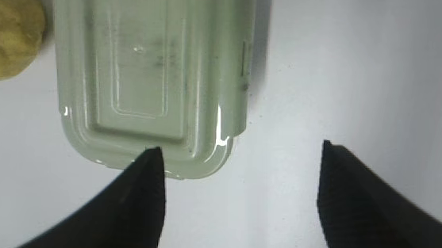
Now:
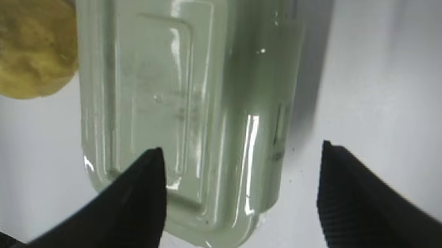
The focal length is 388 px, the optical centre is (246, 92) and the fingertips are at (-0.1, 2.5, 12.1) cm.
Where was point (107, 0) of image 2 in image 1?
out of view
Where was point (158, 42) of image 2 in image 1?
[136, 1]
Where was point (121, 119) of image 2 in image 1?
[103, 76]
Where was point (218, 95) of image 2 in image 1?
[194, 40]
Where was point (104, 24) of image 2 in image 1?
out of view
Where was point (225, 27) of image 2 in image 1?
out of view
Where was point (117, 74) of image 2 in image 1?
[97, 35]
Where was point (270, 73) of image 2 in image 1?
[236, 17]
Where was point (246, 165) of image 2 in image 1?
[220, 99]
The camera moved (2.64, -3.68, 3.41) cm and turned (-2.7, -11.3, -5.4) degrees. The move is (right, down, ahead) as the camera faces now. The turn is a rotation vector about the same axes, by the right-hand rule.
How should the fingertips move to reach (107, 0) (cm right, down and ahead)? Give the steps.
Match in image 1: out of view, so can't triangulate
Depth by eye ≈ 16.8 cm
Right of the camera = (x − centre x) × depth ÷ focal length = (107 − 246) × 16.8 ÷ 388 = -6.0 cm
Down from the camera = (y − centre y) × depth ÷ focal length = (0 − 92) × 16.8 ÷ 388 = -4.0 cm
Offset = (right, down, depth) − fingertips = (-6.0, -4.0, 16.8) − (-0.1, 2.5, 12.1) = (-5.9, -6.5, 4.7) cm
Would closing now pinch that exact spot? no
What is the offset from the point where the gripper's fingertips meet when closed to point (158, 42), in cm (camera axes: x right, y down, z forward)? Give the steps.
Match in image 1: (136, 1)
Lens distortion: small
Corrected for the turn = (136, 1) rotated by (2.7, 11.3, 5.4) degrees = (224, -21)
Disparity in x = 224 − 158 = 66 px
Pixels from centre = 224 − 246 = -22 px
Depth = (focal length × move right − pixels from centre × move ahead) ÷ disparity = (388 × 2.64 − (-22) × 3.41) ÷ 66 = (1024.32 − (-75.02)) ÷ 66 = 1099.34 ÷ 66 = 16.7 cm
Right of the camera = (x − centre x) × depth ÷ focal length = (158 − 246) × 16.7 ÷ 388 = -3.8 cm
Down from the camera = (y − centre y) × depth ÷ focal length = (42 − 92) × 16.7 ÷ 388 = -2.2 cm
Offset = (right, down, depth) − fingertips = (-3.8, -2.2, 16.7) − (-0.1, 2.5, 12.1) = (-3.7, -4.7, 4.6) cm
Would closing now pinch that exact spot? no
